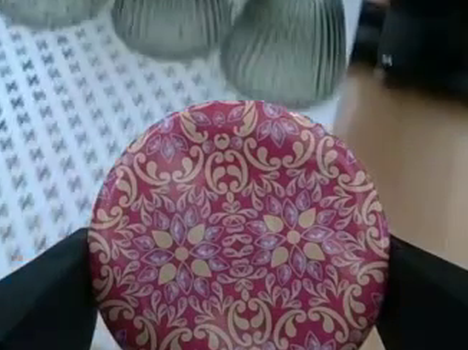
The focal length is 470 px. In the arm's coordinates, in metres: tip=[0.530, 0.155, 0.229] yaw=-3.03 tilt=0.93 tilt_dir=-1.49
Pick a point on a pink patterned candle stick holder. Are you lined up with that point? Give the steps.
Pink patterned candle stick holder: pixel (239, 254)
Going straight down, the gripper lands at: (238, 252)
Error right in the picture ≈ -0.002 m
Error up in the picture ≈ -0.006 m
Picture right, in the arm's axes = (cos(yaw), sin(yaw)) = (cos(-3.03), sin(-3.03)) = (-0.994, -0.111)
Picture up, in the arm's axes = (-sin(yaw), cos(yaw)) = (0.111, -0.994)
Move = error right · picture right + error up · picture up = -0.002 · (-0.994, -0.111) + (-0.006) · (0.111, -0.994) = (0.001, 0.006) m
Target = tip + move = (0.530, 0.155) + (0.001, 0.006) = (0.531, 0.161) m
Length of the move = √(0.001² + 0.006²) = 0.006 m
Lined up (within 0.02 m)? 0.006 < 0.02, so yes
